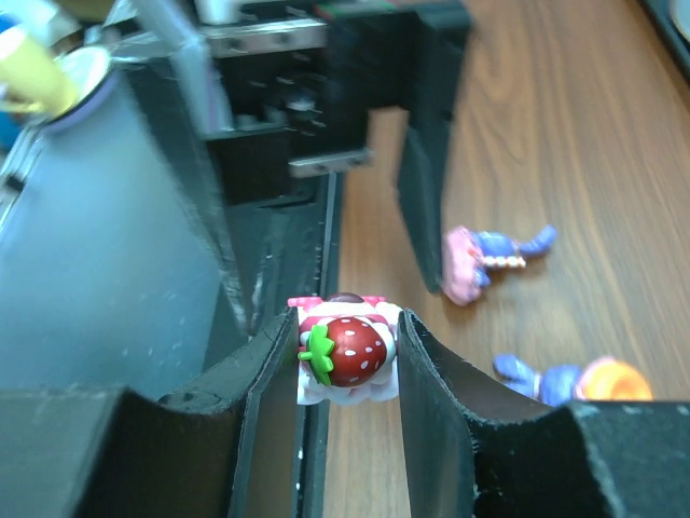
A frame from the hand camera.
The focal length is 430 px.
**Estimate the distance that separates the surface at (96, 296) and the surface at (360, 163). Answer in cm. Digits only.**
41.0

**Which is the more distant of the surface at (9, 188) and the surface at (553, 117)?**
surface at (9, 188)

**What depth does the camera see the surface at (96, 296) at in cm? Digits only.**
49.6

**Could you estimate how much farther the surface at (106, 196) is from the camera than the surface at (166, 79) in cm? Digits only.**
42.9

**How far away from the viewer does the surface at (360, 163) sit in cm? Digits only.**
24.2

**Any idea how far the surface at (617, 100) is from the surface at (553, 117) in cm? Digits only.**
5.9

**What is the true 3D distance from the surface at (166, 79) to the surface at (9, 188) in cm? Digits only.**
69.5

**How much distance separates the camera from the surface at (617, 100) in cm? Digits only.**
41.0

